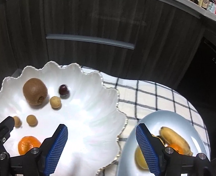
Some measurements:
Q1. Need to know the nearer one: the checked cloth at (156,95) or the small banana at (174,138).
A1. It looks like the small banana is nearer.

Q2. what is distance of the yellow fruit at (139,158) to the camera
Give it in cm.
A2. It's 17.8 centimetres away.

Q3. Estimate depth: the spot at (11,43). Give it in cm.
A3. It's roughly 75.3 centimetres from the lens.

Q4. For the bowl at (91,115) and the spot at (120,117), how much farther from the camera is the first, in cm?
A4. The gap is 5.2 centimetres.

Q5. Depth to the spot at (87,3), please. Give it in cm.
A5. About 57.1 centimetres from the camera.

Q6. i need the depth for the spot at (102,91)
Give it in cm.
A6. It's 26.4 centimetres away.

Q7. In three-dimensional space, how far apart are the small banana at (174,138) and the spot at (99,144), in cm?
A7. My estimate is 16.0 centimetres.

Q8. Please verify whether the lens is less than 53 centimetres from the spot at (185,141). Return a boolean.
A8. True

